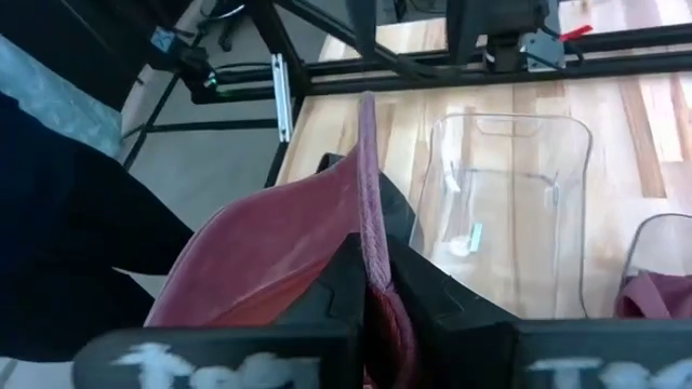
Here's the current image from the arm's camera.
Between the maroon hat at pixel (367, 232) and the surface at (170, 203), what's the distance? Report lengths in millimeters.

Approximately 2062 millimeters

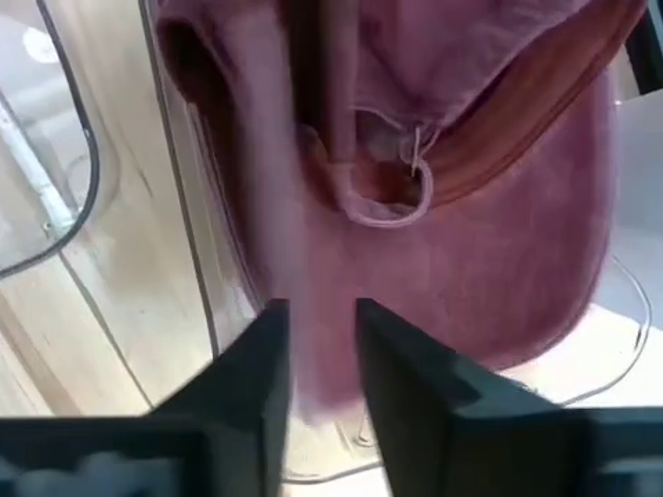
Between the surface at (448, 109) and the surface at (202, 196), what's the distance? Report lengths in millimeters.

Approximately 134 millimeters

